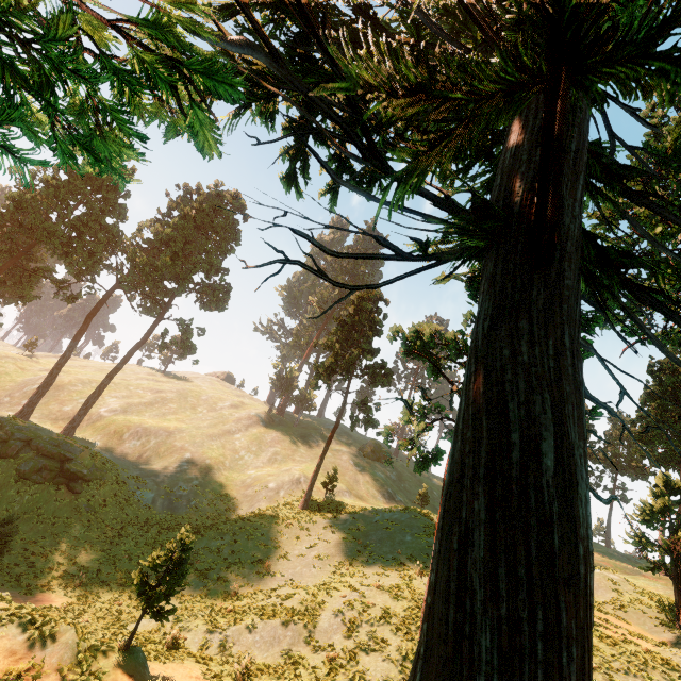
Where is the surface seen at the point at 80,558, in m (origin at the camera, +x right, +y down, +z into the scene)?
(-17.55, 14.68, 22.97)

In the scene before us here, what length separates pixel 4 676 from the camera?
8.48 meters

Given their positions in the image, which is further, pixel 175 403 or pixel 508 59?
pixel 175 403

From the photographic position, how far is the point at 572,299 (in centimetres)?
421

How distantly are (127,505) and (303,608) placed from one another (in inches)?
758

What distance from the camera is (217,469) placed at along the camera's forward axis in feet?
126

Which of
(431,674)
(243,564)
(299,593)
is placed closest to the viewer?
(431,674)

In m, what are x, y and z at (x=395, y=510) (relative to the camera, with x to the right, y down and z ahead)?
(5.00, 15.47, 31.05)

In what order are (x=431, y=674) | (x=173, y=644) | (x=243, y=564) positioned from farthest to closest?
(x=243, y=564), (x=173, y=644), (x=431, y=674)

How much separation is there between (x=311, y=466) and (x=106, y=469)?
75.0 feet

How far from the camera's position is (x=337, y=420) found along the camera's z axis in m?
34.5

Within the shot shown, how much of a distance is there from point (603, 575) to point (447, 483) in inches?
1340

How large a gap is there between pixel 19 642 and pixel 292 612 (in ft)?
34.4

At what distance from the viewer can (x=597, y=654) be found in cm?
1496

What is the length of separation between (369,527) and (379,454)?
28632 millimetres

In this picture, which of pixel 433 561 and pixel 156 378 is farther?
pixel 156 378

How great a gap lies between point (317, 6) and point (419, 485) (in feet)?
191

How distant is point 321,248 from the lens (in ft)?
21.1

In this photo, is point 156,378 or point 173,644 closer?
point 173,644

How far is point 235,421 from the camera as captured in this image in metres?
51.7

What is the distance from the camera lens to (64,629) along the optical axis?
10.5 m

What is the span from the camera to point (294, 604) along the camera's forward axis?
1853 cm

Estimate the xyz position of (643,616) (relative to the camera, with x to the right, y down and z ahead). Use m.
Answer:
(18.98, 17.31, 21.34)
